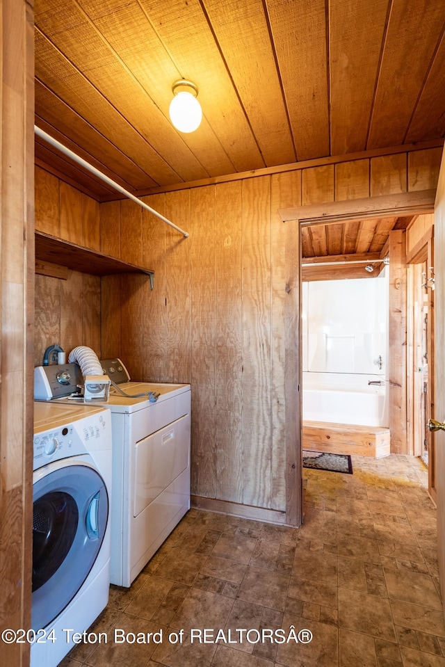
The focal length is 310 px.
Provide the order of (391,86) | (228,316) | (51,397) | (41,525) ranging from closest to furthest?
(41,525)
(391,86)
(51,397)
(228,316)

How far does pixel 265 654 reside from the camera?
1.20 meters

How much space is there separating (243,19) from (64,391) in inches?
74.0

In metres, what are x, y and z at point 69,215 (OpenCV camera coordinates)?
(-1.10, -0.85, 2.22)

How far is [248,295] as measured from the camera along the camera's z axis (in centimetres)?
210

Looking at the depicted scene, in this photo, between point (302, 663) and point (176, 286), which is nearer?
point (302, 663)

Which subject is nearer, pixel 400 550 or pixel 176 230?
pixel 400 550

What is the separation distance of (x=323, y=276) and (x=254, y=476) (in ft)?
10.8

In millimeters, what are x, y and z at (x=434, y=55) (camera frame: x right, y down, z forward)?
(841, -1101, 1226)

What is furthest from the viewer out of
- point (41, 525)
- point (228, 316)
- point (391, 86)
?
point (228, 316)

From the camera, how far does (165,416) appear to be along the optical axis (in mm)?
1806

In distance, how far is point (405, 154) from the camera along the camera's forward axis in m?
1.81

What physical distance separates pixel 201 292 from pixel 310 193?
96cm

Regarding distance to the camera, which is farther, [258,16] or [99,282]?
[99,282]

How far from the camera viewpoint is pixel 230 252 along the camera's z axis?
7.04 feet

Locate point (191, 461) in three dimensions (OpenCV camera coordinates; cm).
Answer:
(-22, 92, 222)

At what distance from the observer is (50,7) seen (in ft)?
3.52

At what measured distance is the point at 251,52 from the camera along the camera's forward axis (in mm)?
1233

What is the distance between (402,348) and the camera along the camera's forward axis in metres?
3.17

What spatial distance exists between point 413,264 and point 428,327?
2.85ft

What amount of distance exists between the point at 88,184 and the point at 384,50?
75.9 inches

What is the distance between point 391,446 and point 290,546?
189 centimetres

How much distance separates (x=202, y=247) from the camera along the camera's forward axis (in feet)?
7.26
